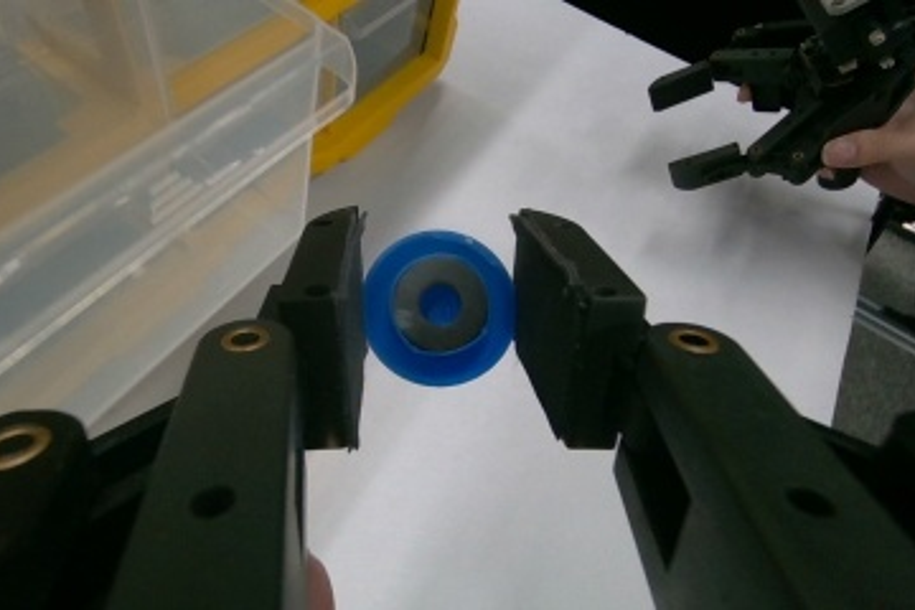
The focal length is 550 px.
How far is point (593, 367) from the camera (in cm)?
8.5
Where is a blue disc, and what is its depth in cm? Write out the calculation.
Position in the image: (438, 334)
Endpoints: (439, 232), (439, 385)
Size in pixels = 385 − 232 = 153 px
True size ≈ 3.1 cm
Distance from the camera = focal length × true size / size in pixels = 550 × 3.1 / 153 = 11.1 cm
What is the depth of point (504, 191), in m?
0.391
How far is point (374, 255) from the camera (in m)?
0.343
